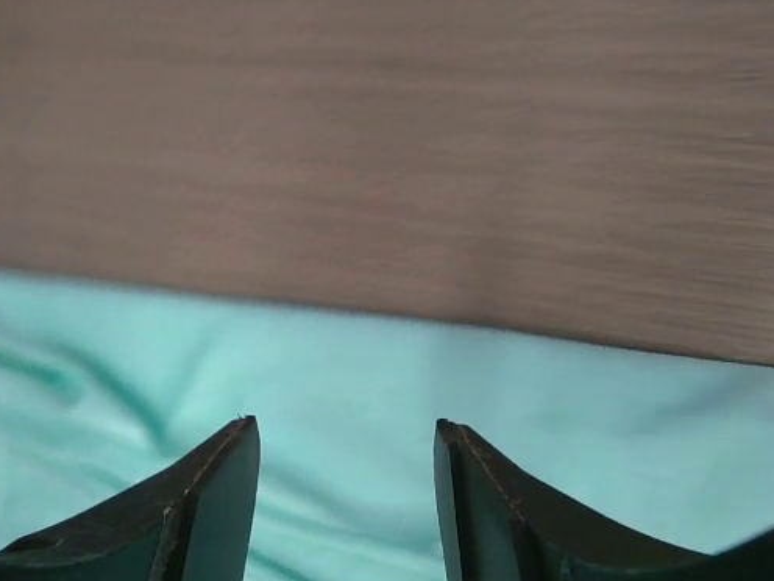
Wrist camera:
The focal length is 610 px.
**Would you say the teal cloth at 55,391 is left or right of the gripper?**
Left, I think.

**How far forward until the jaws are level with the teal cloth at 55,391?**
5.8 inches forward.

